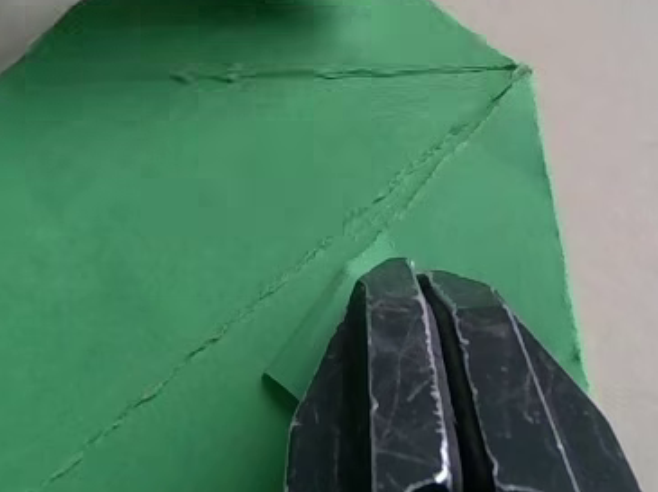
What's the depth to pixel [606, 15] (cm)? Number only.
12.2
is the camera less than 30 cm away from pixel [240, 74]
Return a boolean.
true
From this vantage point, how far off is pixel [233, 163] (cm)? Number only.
12.2
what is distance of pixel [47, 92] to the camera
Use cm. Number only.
13.0
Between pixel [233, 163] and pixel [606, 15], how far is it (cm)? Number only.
7.2
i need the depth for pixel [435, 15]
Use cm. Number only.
12.9
